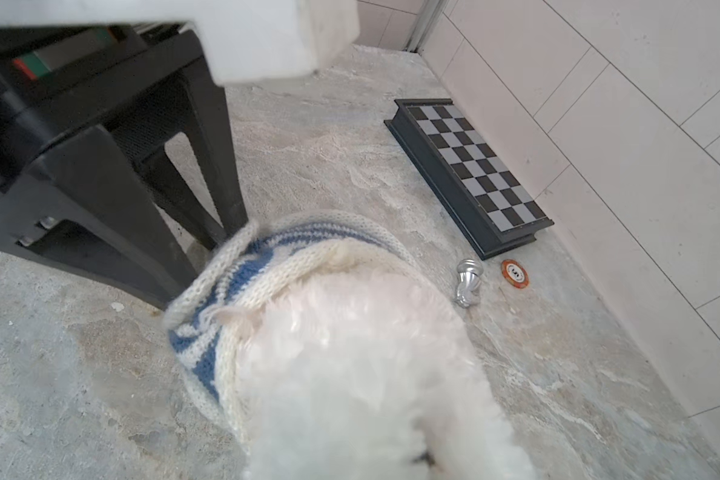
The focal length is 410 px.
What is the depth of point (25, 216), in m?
0.120
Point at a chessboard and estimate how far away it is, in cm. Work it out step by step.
Location: (495, 212)
Edge pixels: (402, 100), (521, 244)
Apparent size = sqrt((521 - 402)^2 + (244 - 100)^2) = 187 px
True size ≈ 25.5 cm
Distance = focal length * true size / apparent size = 410 * 25.5 / 187 = 55.9 cm
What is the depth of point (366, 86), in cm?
66.7
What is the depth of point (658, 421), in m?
0.469
